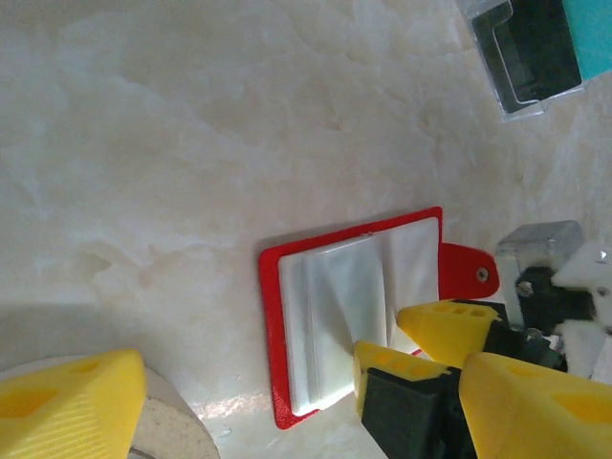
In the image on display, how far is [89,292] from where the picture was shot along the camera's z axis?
15.3 cm

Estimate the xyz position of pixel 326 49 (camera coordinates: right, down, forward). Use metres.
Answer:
(0.015, -0.105, 0.214)

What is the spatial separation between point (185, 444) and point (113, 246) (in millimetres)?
84

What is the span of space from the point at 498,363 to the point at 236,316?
0.135 metres

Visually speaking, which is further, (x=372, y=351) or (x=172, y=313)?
(x=372, y=351)

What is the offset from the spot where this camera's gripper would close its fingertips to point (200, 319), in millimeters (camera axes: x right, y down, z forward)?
(-49, 8, 87)

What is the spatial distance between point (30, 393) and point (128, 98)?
0.124 meters

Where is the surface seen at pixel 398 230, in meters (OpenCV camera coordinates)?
(0.065, -0.001, 0.249)

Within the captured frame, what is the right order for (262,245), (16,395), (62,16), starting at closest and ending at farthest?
(16,395) → (62,16) → (262,245)

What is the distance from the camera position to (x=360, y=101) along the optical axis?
0.761ft

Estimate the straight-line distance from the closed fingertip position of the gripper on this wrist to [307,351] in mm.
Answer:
119

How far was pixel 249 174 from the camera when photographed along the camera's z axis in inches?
7.53

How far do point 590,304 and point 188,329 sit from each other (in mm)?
177

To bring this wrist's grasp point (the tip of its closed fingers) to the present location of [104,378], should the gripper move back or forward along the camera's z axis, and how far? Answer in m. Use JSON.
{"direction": "back", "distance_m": 0.018}

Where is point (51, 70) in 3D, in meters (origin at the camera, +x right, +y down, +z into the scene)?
(-0.094, -0.061, 0.140)

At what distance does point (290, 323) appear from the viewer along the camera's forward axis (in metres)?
0.201

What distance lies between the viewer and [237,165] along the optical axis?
0.187 metres

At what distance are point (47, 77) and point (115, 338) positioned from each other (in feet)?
0.348

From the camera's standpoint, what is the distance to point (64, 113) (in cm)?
14.4

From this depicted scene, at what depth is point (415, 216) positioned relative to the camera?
0.266 metres

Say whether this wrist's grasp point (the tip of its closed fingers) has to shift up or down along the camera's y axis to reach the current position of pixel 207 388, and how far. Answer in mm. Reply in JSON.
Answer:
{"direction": "down", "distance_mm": 43}

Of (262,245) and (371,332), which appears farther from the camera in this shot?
(371,332)

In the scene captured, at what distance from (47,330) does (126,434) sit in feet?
0.276

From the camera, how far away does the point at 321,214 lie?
220mm

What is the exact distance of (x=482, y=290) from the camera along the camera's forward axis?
0.887ft

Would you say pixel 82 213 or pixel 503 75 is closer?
pixel 82 213

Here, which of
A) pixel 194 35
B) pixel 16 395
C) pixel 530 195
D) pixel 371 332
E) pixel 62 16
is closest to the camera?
pixel 16 395
